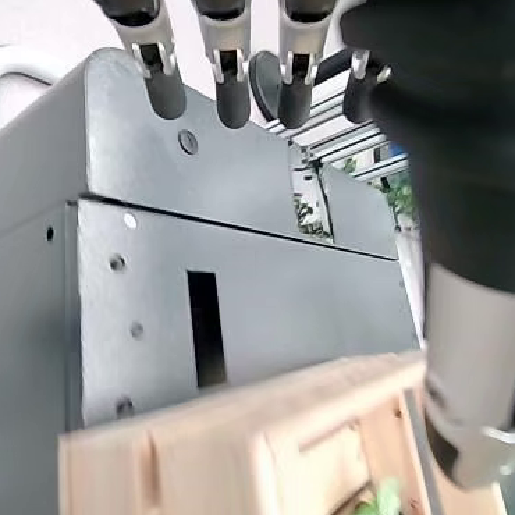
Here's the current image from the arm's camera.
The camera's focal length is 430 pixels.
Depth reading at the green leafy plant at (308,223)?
I'd estimate 56.8 cm.
